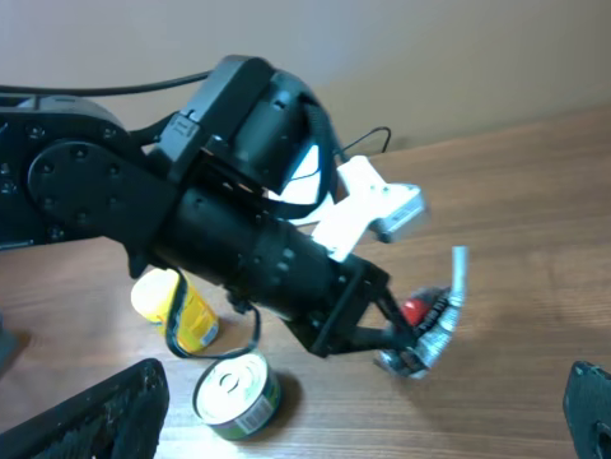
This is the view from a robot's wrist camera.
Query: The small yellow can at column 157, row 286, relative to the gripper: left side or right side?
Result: Left
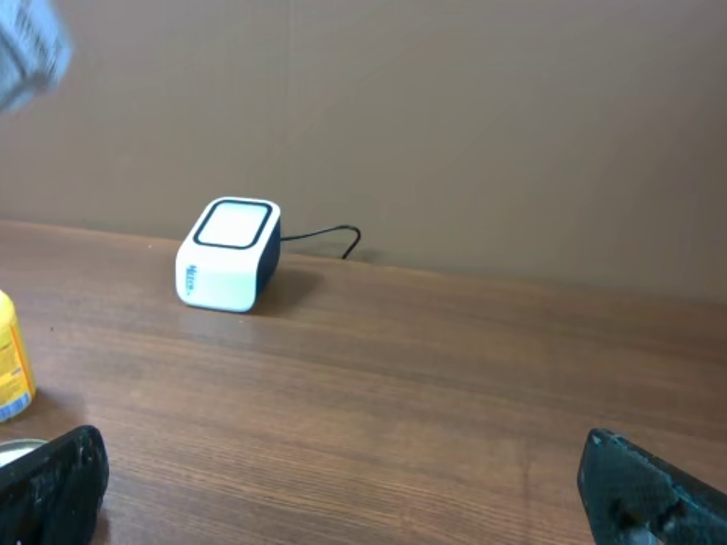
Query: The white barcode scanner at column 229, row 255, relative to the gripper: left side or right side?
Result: Left
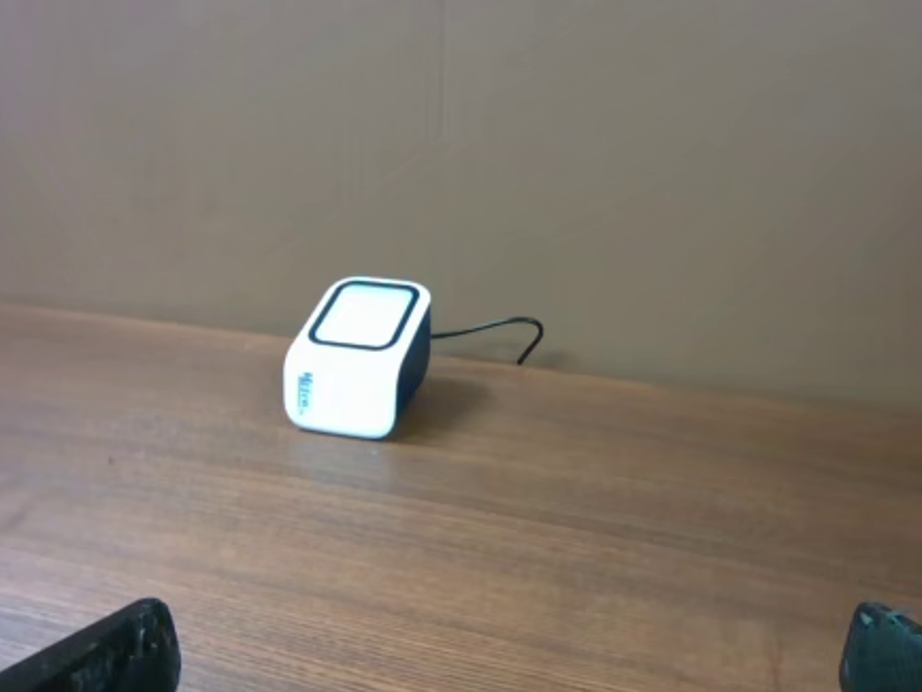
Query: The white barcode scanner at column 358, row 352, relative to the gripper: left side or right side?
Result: Left
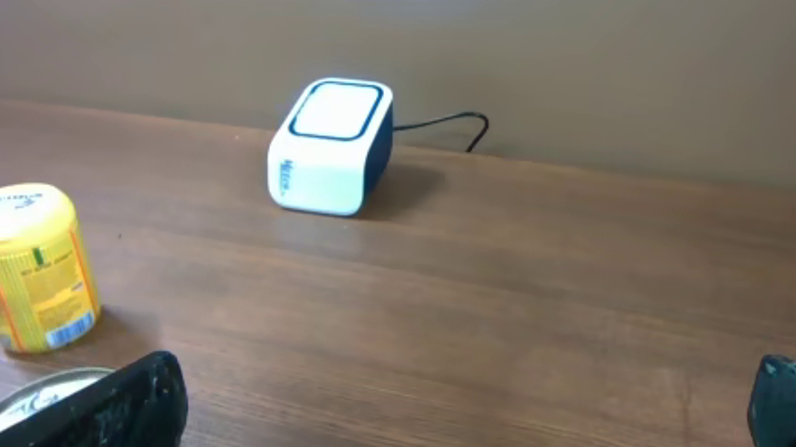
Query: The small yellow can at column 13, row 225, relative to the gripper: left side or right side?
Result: Left
